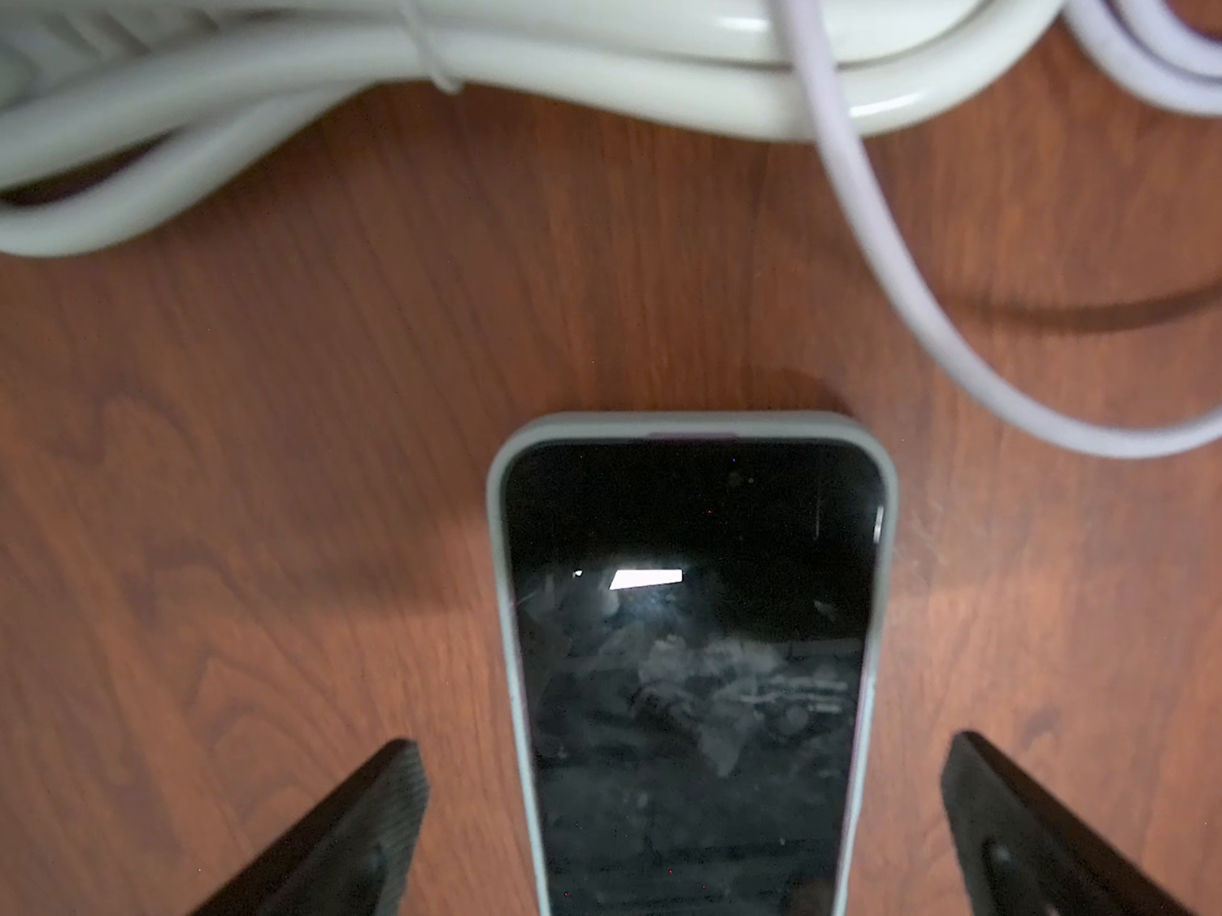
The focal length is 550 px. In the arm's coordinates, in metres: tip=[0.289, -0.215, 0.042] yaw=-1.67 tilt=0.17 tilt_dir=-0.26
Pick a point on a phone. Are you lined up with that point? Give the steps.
Phone: at (693, 538)
Spot straight below the gripper: (687, 678)
Error right in the picture: about 0.001 m
Error up in the picture: about 0.029 m
Picture right, in the arm's axes = (cos(yaw), sin(yaw)) = (cos(-1.67), sin(-1.67)) = (-0.099, -0.995)
Picture up, in the arm's axes = (-sin(yaw), cos(yaw)) = (0.995, -0.099)
Move = error right * picture right + error up * picture up = 0.001 * (-0.099, -0.995) + 0.029 * (0.995, -0.099) = (0.029, -0.004) m
Goal = tip + move = (0.289, -0.215) + (0.029, -0.004) = (0.318, -0.219) m
Distance to move = sqrt(0.029^2 + (-0.004)^2) = 0.029 m
Lined up (within 0.02 m)? 0.029 >= 0.02, so no
